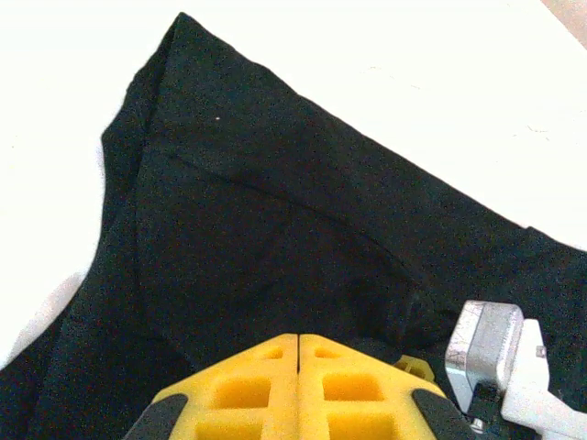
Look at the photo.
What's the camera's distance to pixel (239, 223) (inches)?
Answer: The z-distance from the camera to pixel (239, 223) is 9.0 in.
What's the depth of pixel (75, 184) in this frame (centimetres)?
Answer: Pixel (75, 184) is at a depth of 19.1 cm.
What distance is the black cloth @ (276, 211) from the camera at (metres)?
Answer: From where the picture was taken, the black cloth @ (276, 211) is about 0.241 m away.
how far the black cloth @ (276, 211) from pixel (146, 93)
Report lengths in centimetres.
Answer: Measured in 3D, the distance from the black cloth @ (276, 211) to pixel (146, 93) is 10.5 cm.
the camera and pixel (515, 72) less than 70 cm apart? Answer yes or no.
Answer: Yes.
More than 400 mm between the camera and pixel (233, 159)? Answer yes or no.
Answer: No.
